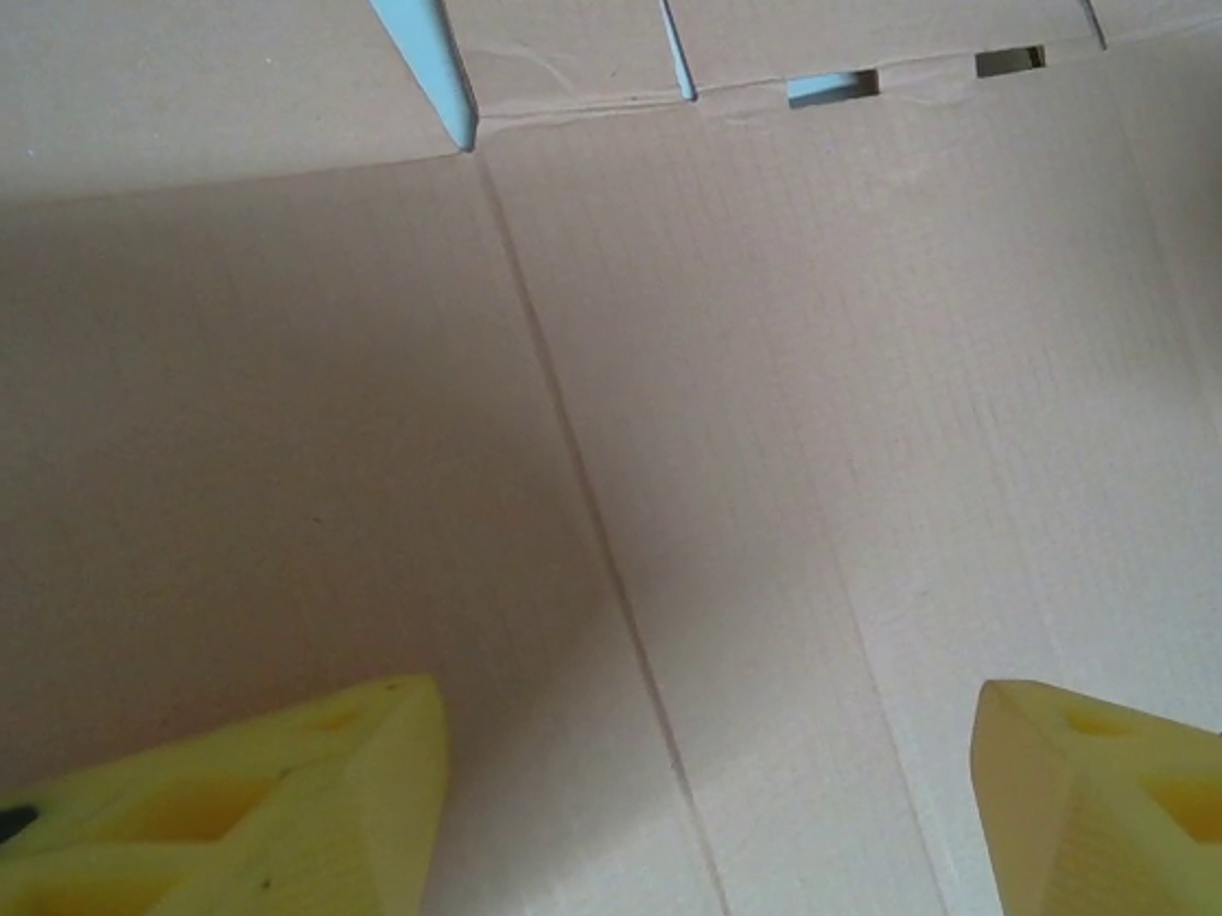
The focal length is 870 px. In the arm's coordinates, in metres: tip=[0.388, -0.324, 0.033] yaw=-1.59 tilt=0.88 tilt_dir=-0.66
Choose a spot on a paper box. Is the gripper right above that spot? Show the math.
Paper box: at (875, 315)
Going straight down, the gripper lands at: (604, 698)
Error right in the image ≈ 0.050 m
Error up in the image ≈ 0.060 m
Image right, in the arm's axes = (cos(yaw), sin(yaw)) = (cos(-1.59), sin(-1.59)) = (-0.019, -1.000)
Image up, in the arm's axes = (-sin(yaw), cos(yaw)) = (1.000, -0.019)
Move = error right · image right + error up · image up = 0.050 · (-0.019, -1.000) + 0.060 · (1.000, -0.019) = (0.059, -0.051) m
Target = tip + move = (0.388, -0.324) + (0.059, -0.051) = (0.447, -0.375) m
Distance to move = √(0.059² + (-0.051)²) = 0.078 m
Lined up (within 0.02 m)? 0.078 ≥ 0.02, so no
